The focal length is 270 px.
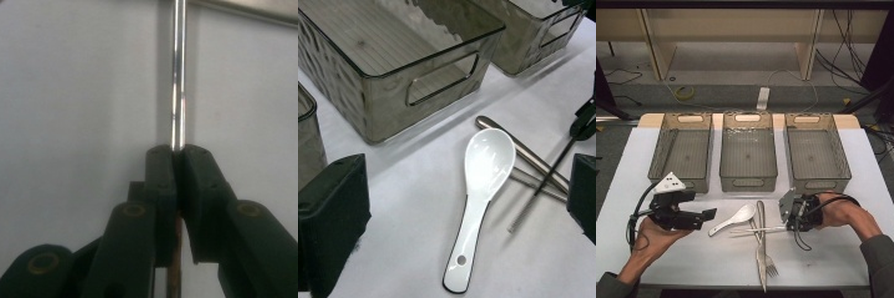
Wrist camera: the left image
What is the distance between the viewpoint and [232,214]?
0.07 m

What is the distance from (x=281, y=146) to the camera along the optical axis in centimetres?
11.6

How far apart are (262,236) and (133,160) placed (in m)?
0.06

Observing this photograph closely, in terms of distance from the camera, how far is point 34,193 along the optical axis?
4.22 inches

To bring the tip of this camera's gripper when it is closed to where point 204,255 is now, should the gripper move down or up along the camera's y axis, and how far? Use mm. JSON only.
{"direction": "down", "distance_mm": 22}

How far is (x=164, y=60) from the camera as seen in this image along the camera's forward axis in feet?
0.36

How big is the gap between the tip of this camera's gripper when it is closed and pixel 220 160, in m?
0.02

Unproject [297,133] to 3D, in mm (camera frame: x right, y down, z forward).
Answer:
(65, -7, 116)

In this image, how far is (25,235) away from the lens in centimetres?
10.8

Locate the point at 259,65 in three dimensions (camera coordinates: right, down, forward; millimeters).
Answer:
(46, -35, 113)

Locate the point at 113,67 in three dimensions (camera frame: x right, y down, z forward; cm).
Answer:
(-1.4, -3.2, 10.8)

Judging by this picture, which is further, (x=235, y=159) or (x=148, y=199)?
(x=235, y=159)

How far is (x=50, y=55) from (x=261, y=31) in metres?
0.09

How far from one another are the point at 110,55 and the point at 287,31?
0.248 feet

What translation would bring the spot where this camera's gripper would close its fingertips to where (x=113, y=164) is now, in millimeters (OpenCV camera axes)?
(-24, 0, -3)

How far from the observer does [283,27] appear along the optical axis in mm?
113

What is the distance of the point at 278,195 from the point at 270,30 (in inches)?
2.78

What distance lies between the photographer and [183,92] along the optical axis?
0.11 metres

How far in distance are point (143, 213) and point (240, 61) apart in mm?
81

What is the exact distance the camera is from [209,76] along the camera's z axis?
11.1 centimetres

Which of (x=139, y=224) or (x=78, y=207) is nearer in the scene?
(x=139, y=224)

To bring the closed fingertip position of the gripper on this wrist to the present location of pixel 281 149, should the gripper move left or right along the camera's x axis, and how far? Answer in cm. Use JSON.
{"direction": "right", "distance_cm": 4.7}

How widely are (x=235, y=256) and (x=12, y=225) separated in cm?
8.7

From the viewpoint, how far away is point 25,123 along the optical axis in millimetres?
106

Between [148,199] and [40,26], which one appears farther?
[40,26]
